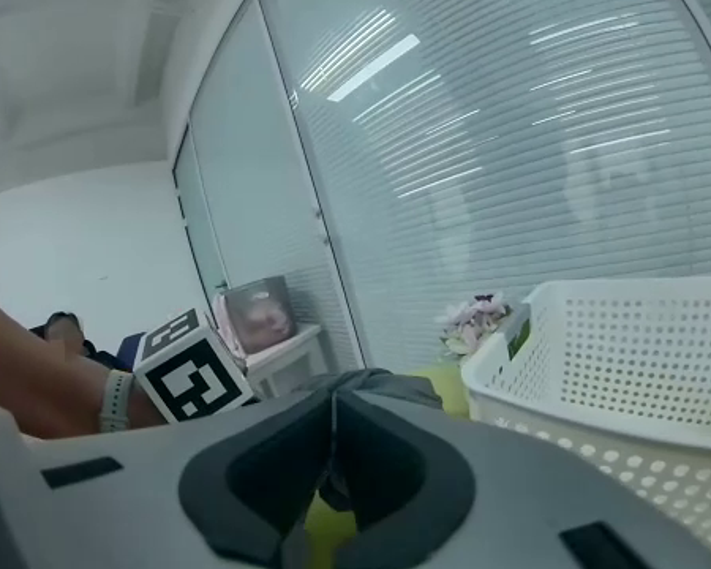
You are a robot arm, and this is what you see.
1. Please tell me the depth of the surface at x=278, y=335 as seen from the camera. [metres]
about 0.866 metres
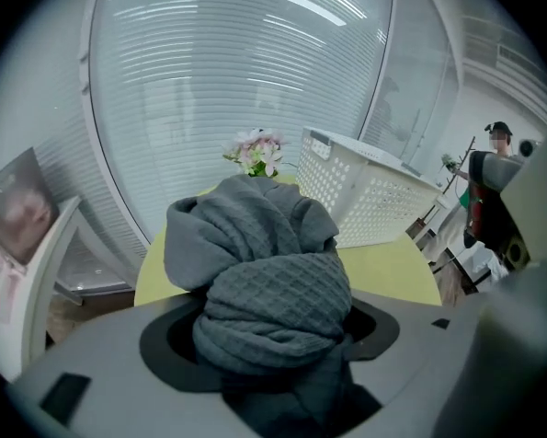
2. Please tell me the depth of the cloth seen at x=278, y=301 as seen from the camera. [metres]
about 0.065 metres
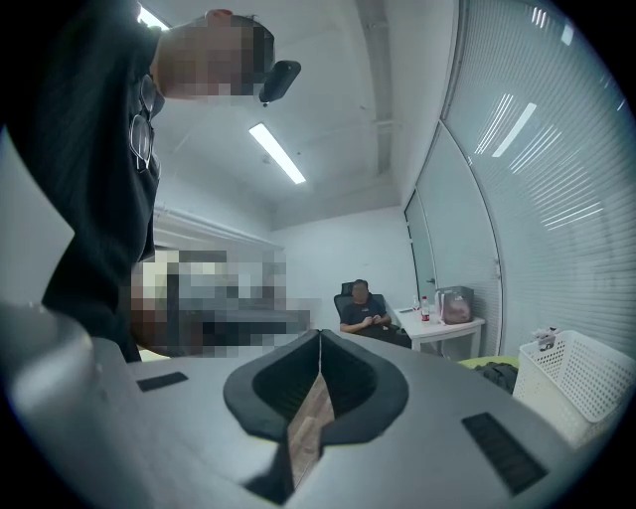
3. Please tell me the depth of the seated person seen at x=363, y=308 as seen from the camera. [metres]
about 1.541 metres
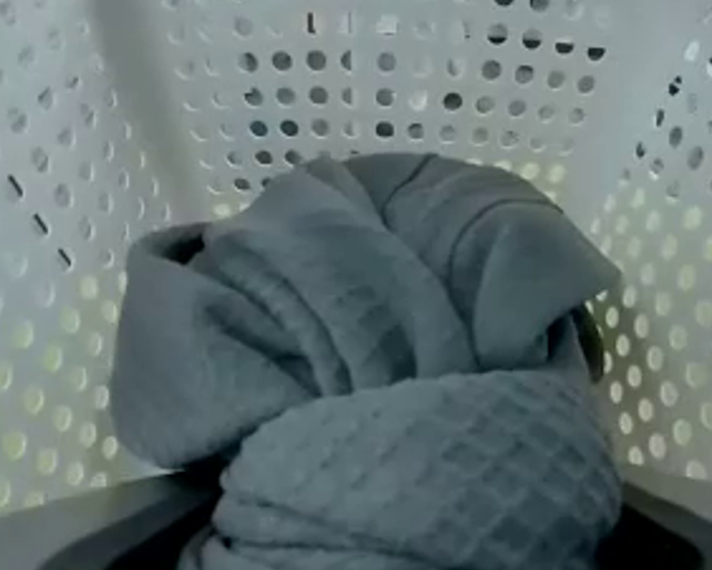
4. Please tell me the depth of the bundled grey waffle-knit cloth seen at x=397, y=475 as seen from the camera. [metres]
about 0.068 metres
